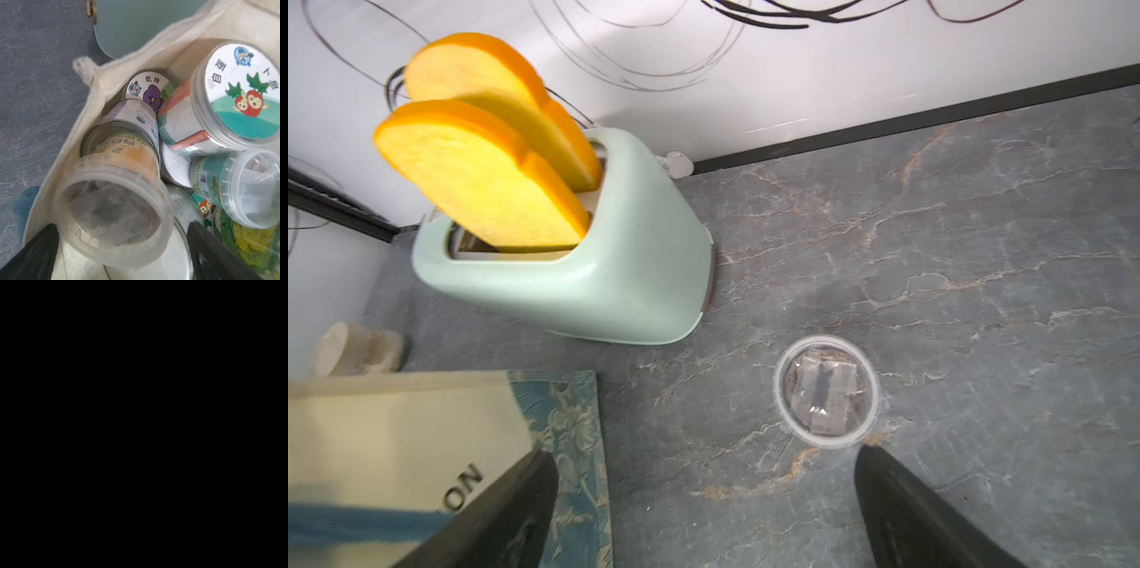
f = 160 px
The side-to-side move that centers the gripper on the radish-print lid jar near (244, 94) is 0.094 meters right.
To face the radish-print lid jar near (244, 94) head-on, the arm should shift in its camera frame up.
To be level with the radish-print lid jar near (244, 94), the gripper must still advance 0.061 meters.
